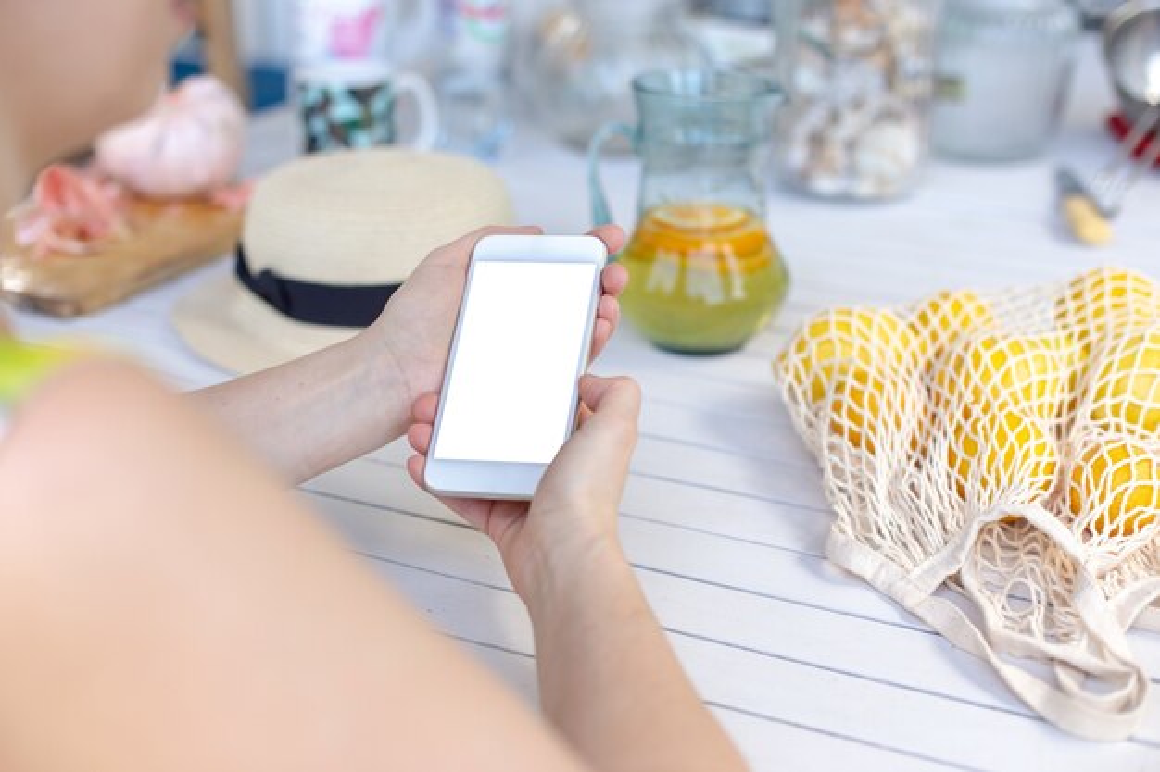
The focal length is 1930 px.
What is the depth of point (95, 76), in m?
1.020
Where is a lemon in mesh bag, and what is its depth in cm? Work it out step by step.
Pixel: (853, 373)
Edge pixels: (827, 311), (882, 443)
Apparent span = √((882 − 827)² + (443 − 311)²) = 143 px
Physical span ≈ 8.2 cm
Distance = focal length × physical span ÷ apparent span = 1930 × 8.2 ÷ 143 = 110.7 cm
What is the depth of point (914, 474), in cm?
105.5
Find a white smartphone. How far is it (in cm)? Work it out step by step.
Pixel: (516, 363)
Edge pixels: (473, 497), (554, 236)
Apparent span = √((554 − 473)² + (497 − 236)²) = 273 px
Physical span ≈ 14.8 cm
Distance = focal length × physical span ÷ apparent span = 1930 × 14.8 ÷ 273 = 104.6 cm
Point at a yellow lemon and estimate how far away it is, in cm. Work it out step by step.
Pixel: (1008, 373)
Edge pixels: (934, 380), (1073, 365)
Apparent span = √((1073 − 934)² + (380 − 365)²) = 140 px
Physical span ≈ 7.7 cm
Distance = focal length × physical span ÷ apparent span = 1930 × 7.7 ÷ 140 = 106.2 cm
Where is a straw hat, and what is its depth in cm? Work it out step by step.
Pixel: (332, 250)
Edge pixels: (188, 343), (477, 161)
Apparent span = √((477 − 188)² + (343 − 161)²) = 342 px
Physical span ≈ 21.9 cm
Distance = focal length × physical span ÷ apparent span = 1930 × 21.9 ÷ 342 = 123.6 cm
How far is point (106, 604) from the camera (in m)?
0.738
